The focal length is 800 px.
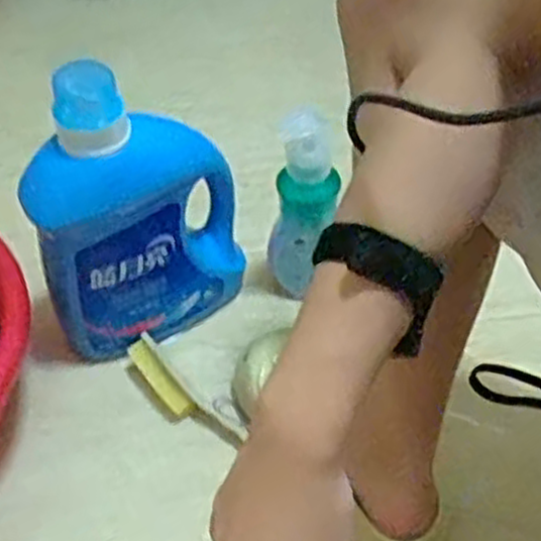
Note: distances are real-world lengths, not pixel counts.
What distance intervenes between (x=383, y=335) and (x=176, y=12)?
1.096 metres

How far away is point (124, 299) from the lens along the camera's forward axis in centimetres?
75.6

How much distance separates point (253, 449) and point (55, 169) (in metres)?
0.382

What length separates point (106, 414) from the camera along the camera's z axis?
77.4cm

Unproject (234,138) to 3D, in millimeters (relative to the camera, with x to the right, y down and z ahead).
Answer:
(-64, -237, 1456)

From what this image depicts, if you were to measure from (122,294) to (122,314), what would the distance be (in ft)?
0.075

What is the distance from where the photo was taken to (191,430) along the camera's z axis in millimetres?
757

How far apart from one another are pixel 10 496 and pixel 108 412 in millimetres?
113

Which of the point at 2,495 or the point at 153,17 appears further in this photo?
the point at 153,17

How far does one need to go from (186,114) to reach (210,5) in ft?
0.624

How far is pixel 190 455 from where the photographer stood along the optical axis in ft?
2.430

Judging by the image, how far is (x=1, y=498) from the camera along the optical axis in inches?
28.39

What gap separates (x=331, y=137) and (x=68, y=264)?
26.1 centimetres

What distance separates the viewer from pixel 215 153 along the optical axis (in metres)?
0.732

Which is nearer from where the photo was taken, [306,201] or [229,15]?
[306,201]

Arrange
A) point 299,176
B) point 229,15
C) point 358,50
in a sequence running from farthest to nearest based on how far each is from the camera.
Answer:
1. point 229,15
2. point 299,176
3. point 358,50

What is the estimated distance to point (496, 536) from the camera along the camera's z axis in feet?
2.198

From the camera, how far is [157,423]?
0.763 meters

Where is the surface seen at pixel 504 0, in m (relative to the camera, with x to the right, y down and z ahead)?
(0.114, -0.132, 0.389)

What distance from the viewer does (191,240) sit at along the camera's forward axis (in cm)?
77.5

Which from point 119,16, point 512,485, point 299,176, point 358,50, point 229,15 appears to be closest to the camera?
point 358,50

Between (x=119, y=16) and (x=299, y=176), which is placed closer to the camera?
(x=299, y=176)

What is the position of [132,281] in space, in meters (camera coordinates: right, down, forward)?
(-0.127, 0.010, 0.750)
